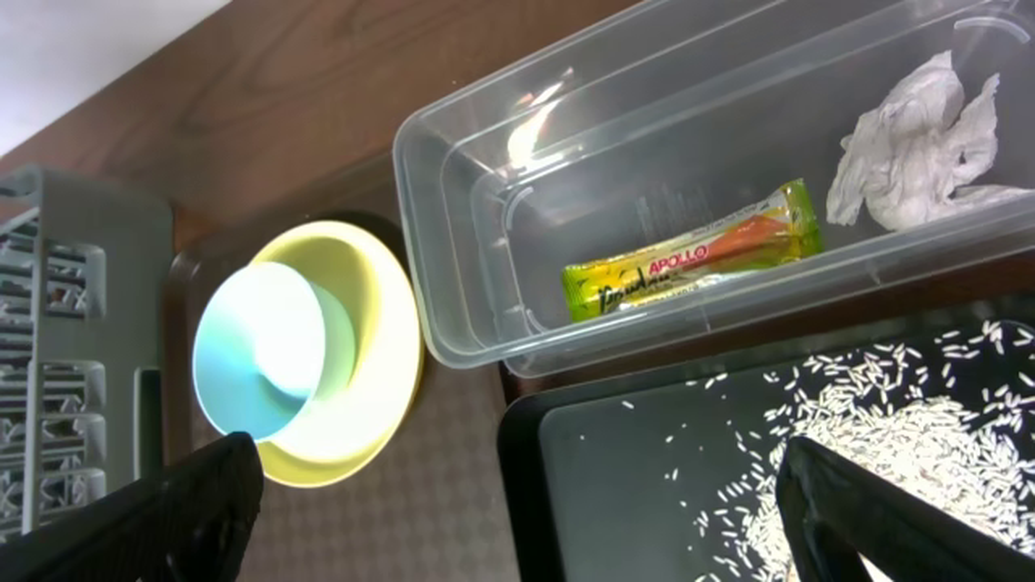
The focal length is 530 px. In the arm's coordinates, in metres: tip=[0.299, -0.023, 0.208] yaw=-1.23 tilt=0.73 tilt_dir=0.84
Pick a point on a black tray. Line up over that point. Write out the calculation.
Black tray: at (649, 469)
Going straight down, the gripper lands at: (666, 422)
Gap right in the image ≈ -0.010 m
Gap up in the image ≈ -0.025 m
Image right, in the arm's axes = (cos(yaw), sin(yaw)) = (cos(-1.23), sin(-1.23)) = (0.334, -0.942)
Image up, in the arm's axes = (-sin(yaw), cos(yaw)) = (0.942, 0.334)
Move = gap right × image right + gap up × image up = -0.010 × (0.334, -0.942) + (-0.025) × (0.942, 0.334) = (-0.027, 0.001) m
Goal = tip + move = (0.299, -0.023) + (-0.027, 0.001) = (0.272, -0.022) m
Length of the move = √((-0.027)² + 0.001²) = 0.027 m
Lined up already (within 0.02 m)? 0.027 ≥ 0.02, so no
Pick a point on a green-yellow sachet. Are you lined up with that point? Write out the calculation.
Green-yellow sachet: at (696, 265)
Going straight down, the gripper lands at: (666, 422)
Gap right in the image ≈ 0.022 m
Gap up in the image ≈ 0.083 m
Image right, in the arm's axes = (cos(yaw), sin(yaw)) = (cos(-1.23), sin(-1.23)) = (0.334, -0.942)
Image up, in the arm's axes = (-sin(yaw), cos(yaw)) = (0.942, 0.334)
Move = gap right × image right + gap up × image up = 0.022 × (0.334, -0.942) + 0.083 × (0.942, 0.334) = (0.086, 0.007) m
Goal = tip + move = (0.299, -0.023) + (0.086, 0.007) = (0.385, -0.016) m
Length of the move = √(0.086² + 0.007²) = 0.086 m
Lined up (within 0.02 m)? 0.086 ≥ 0.02, so no
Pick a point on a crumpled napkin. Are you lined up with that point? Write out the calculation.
Crumpled napkin: at (922, 138)
Going straight down, the gripper lands at: (666, 422)
Gap right in the image ≈ 0.128 m
Gap up in the image ≈ 0.135 m
Image right, in the arm's axes = (cos(yaw), sin(yaw)) = (cos(-1.23), sin(-1.23)) = (0.334, -0.942)
Image up, in the arm's axes = (-sin(yaw), cos(yaw)) = (0.942, 0.334)
Move = gap right × image right + gap up × image up = 0.128 × (0.334, -0.942) + 0.135 × (0.942, 0.334) = (0.170, -0.075) m
Goal = tip + move = (0.299, -0.023) + (0.170, -0.075) = (0.469, -0.098) m
Length of the move = √(0.170² + (-0.075)²) = 0.186 m
Lined up (within 0.02 m)? 0.186 ≥ 0.02, so no
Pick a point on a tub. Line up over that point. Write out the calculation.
Tub: at (469, 210)
Going straight down, the gripper lands at: (666, 422)
Gap right in the image ≈ -0.103 m
Gap up in the image ≈ 0.122 m
Image right, in the arm's axes = (cos(yaw), sin(yaw)) = (cos(-1.23), sin(-1.23)) = (0.334, -0.942)
Image up, in the arm's axes = (-sin(yaw), cos(yaw)) = (0.942, 0.334)
Move = gap right × image right + gap up × image up = -0.103 × (0.334, -0.942) + 0.122 × (0.942, 0.334) = (0.081, 0.138) m
Goal = tip + move = (0.299, -0.023) + (0.081, 0.138) = (0.380, 0.115) m
Length of the move = √(0.081² + 0.138²) = 0.160 m
Lined up already (within 0.02 m)? 0.160 ≥ 0.02, so no
